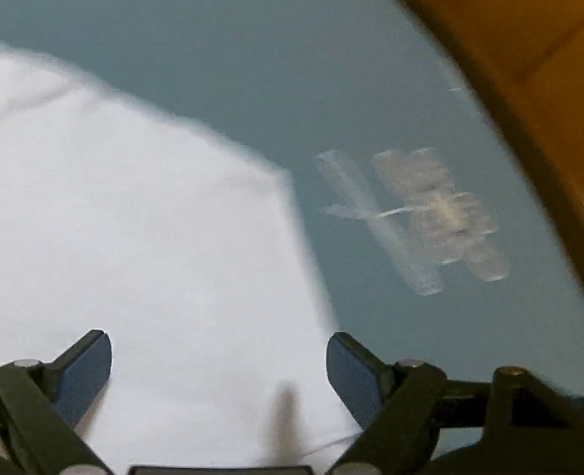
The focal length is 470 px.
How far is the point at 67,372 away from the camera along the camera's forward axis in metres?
0.108

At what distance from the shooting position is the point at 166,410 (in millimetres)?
163

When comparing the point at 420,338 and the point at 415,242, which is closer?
the point at 420,338

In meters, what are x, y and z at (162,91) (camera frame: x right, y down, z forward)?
(-0.078, -0.091, 0.270)

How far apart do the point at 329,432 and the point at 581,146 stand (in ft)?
2.040

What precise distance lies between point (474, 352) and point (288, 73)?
271 millimetres

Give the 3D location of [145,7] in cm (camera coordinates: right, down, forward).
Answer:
(-10.6, -17.6, 31.0)

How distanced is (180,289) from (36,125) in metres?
0.107

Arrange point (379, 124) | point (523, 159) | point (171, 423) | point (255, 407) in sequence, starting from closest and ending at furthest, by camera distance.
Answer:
point (171, 423) → point (255, 407) → point (379, 124) → point (523, 159)

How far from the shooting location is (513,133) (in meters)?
0.666

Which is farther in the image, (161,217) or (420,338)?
(420,338)

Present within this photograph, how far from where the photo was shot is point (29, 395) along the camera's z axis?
0.084m

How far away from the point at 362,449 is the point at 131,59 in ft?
0.890

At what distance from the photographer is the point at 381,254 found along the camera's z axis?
0.320m

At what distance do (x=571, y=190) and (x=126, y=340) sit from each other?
65.5cm

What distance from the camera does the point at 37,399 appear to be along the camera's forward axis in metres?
0.083

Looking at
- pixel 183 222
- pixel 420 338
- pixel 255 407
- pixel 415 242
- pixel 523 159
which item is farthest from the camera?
pixel 523 159

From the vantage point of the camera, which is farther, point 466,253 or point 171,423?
point 466,253

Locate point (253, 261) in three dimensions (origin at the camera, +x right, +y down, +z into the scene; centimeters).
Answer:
(-2.0, 1.2, 23.3)

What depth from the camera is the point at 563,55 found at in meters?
0.606

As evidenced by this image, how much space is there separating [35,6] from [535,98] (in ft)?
2.278

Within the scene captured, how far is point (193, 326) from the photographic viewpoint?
18.9cm

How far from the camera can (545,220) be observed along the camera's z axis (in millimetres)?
622
